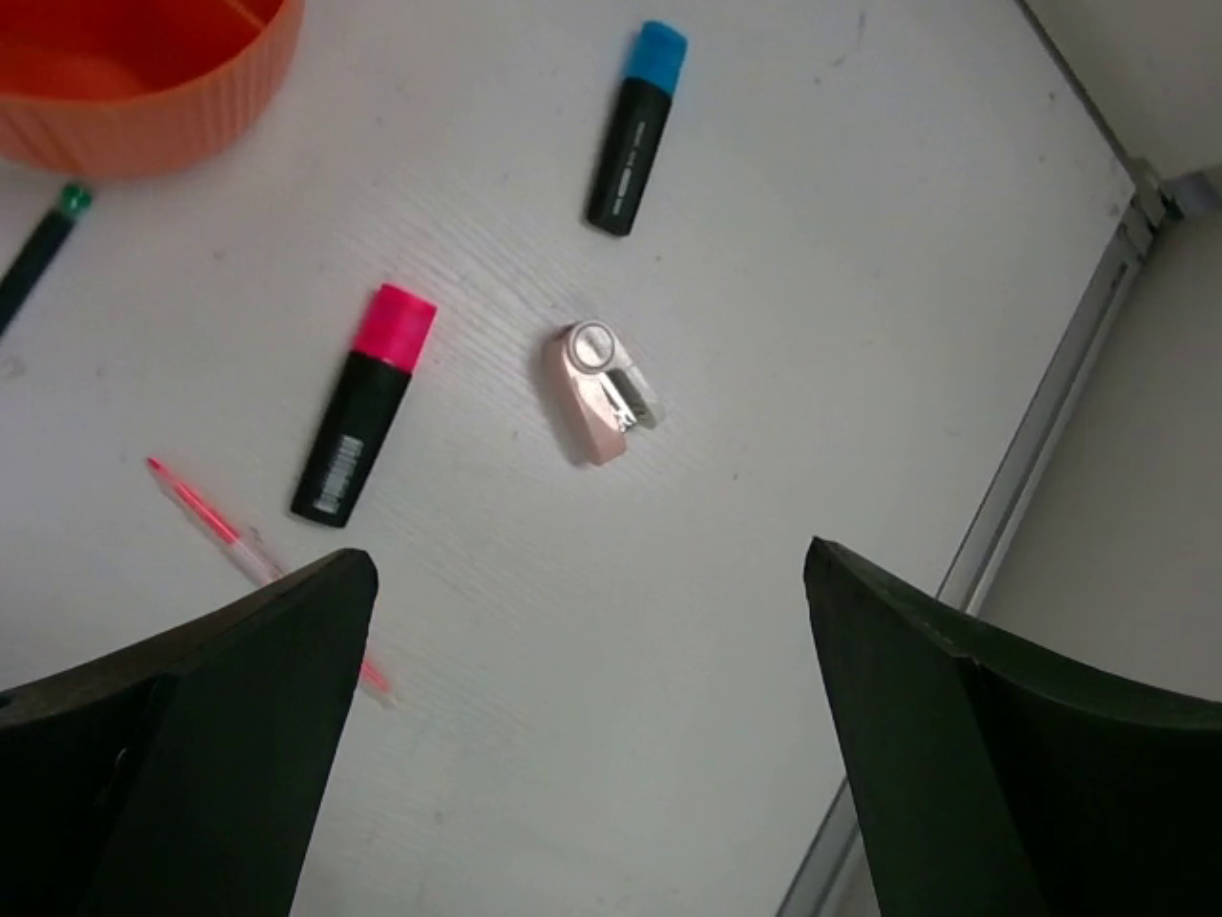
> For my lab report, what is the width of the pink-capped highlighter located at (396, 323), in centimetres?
It's about 2.6 cm across.
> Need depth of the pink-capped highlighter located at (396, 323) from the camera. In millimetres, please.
Close to 318 mm.
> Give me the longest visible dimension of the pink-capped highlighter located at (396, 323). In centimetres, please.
Best guess, 10.3 cm.
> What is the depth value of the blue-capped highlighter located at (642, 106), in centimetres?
About 36.5 cm.
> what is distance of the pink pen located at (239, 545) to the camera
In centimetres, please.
Around 30.6 cm.
